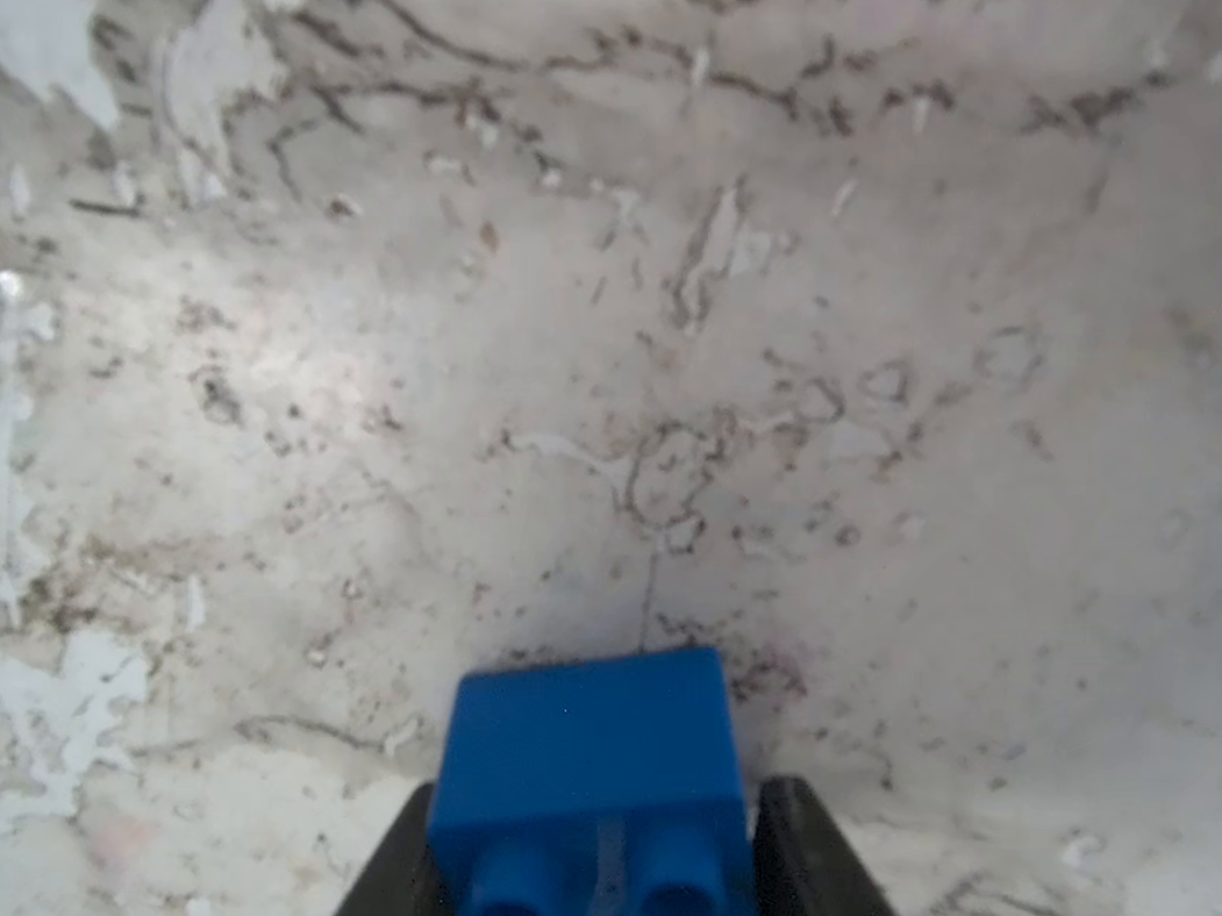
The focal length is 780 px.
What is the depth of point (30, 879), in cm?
11.0
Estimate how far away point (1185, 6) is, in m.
0.065
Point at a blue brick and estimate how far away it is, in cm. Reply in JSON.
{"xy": [587, 821], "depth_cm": 7.8}
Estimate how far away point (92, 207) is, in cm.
7.3
